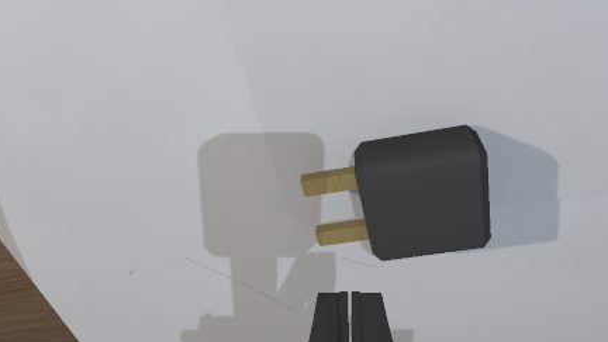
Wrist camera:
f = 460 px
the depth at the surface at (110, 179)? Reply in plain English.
The camera sees the surface at (110, 179) at a depth of 16.9 centimetres.
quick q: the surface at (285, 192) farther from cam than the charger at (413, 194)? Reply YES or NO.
YES
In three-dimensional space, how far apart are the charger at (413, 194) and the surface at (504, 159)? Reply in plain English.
From the charger at (413, 194) to the surface at (504, 159) it is 3.8 centimetres.
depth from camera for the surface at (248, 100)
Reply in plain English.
From the viewpoint of this photo, the surface at (248, 100) is 14.7 centimetres away.
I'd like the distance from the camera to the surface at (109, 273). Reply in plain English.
The surface at (109, 273) has a depth from the camera of 19.6 centimetres.
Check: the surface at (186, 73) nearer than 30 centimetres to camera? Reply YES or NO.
YES
